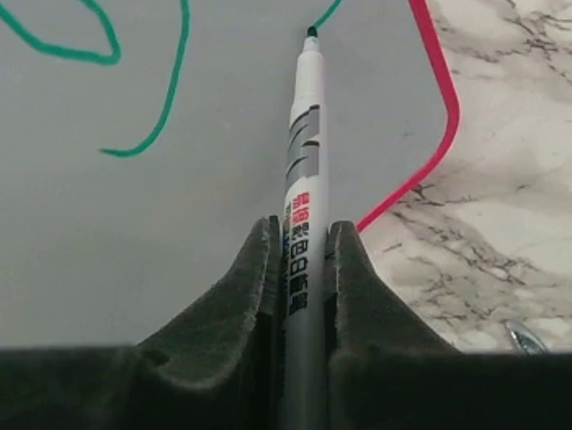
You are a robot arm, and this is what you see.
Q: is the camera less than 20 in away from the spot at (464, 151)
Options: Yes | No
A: Yes
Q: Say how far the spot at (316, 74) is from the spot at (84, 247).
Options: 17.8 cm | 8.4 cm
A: 8.4 cm
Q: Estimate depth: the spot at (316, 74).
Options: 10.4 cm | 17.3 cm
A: 17.3 cm
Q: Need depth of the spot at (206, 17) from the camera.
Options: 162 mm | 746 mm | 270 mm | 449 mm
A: 162 mm
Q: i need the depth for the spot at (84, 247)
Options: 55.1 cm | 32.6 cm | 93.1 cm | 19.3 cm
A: 19.3 cm
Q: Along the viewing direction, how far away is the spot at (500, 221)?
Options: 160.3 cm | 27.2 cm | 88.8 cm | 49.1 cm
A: 27.2 cm
